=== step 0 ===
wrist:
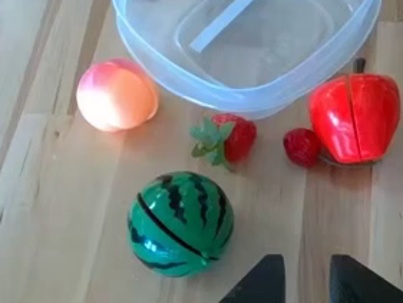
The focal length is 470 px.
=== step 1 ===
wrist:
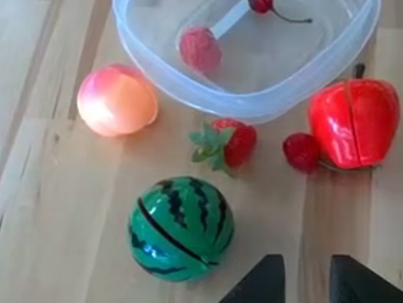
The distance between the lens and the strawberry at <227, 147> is 12.0 in.
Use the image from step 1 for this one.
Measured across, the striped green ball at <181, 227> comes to 2.4 in.
